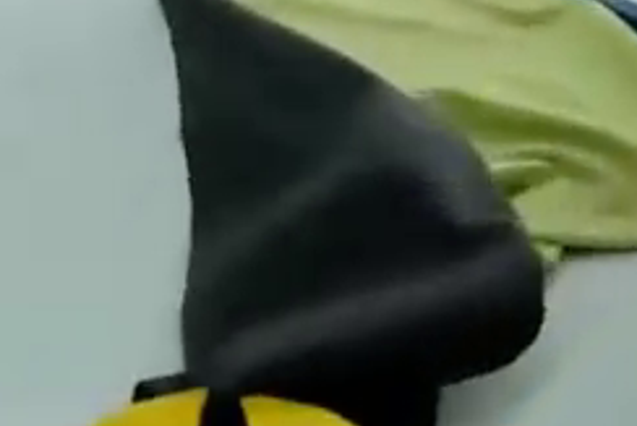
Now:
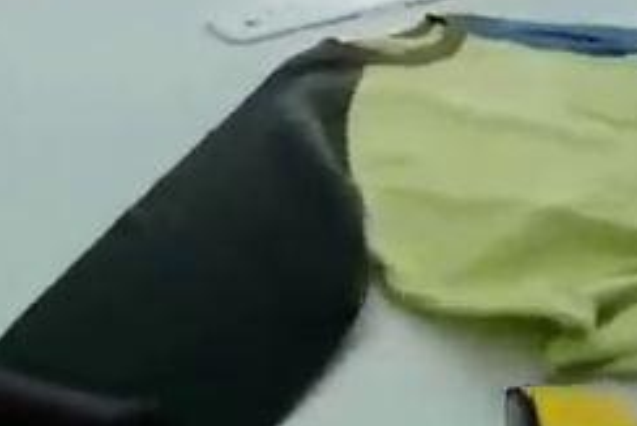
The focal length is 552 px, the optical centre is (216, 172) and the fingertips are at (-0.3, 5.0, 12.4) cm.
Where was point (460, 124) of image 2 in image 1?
[352, 23]
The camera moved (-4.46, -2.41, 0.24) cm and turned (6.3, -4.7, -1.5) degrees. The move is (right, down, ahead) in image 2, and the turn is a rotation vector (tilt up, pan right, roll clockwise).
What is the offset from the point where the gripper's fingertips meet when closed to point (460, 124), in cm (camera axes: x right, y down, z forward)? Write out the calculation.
Match in image 1: (352, 23)
Lens distortion: too large to triangulate
Depth by eye ~ 32.6 cm
Right of the camera ~ 15.6 cm
Down from the camera ~ -3.0 cm
Offset = (right, down, depth) - fingertips = (15.6, -3.0, 32.6) - (-0.3, 5.0, 12.4) = (15.9, -8.0, 20.2) cm
If I closed now, would that point be between the fingertips? no
